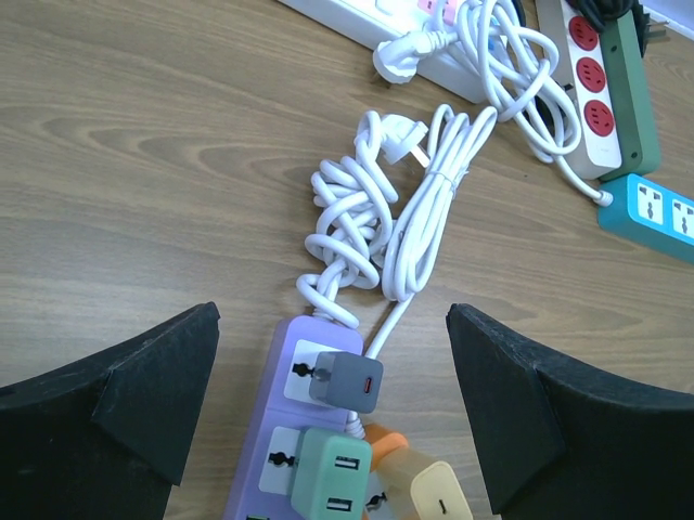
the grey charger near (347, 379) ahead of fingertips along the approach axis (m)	0.011
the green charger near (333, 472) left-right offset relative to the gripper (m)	left: 0.002
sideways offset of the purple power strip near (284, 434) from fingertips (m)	left: 0.030
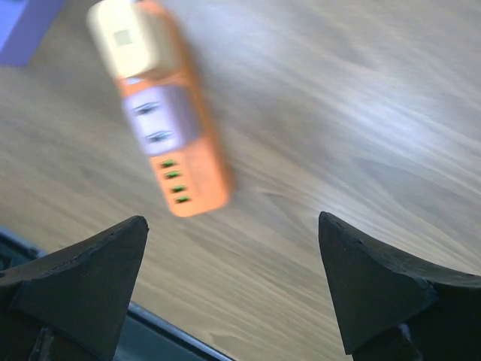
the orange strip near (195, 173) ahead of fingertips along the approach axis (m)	0.072
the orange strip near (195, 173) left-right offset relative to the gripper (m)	left: 0.031
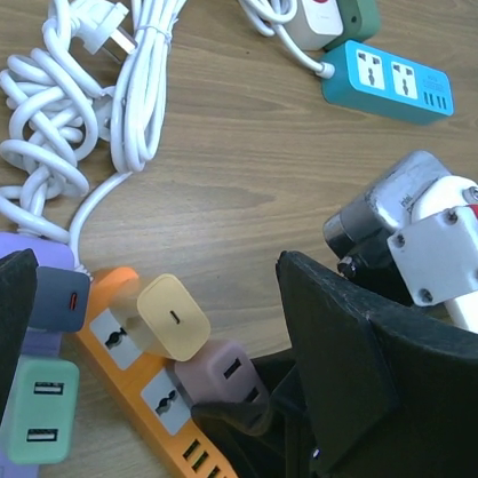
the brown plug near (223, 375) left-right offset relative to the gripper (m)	right: 0.030
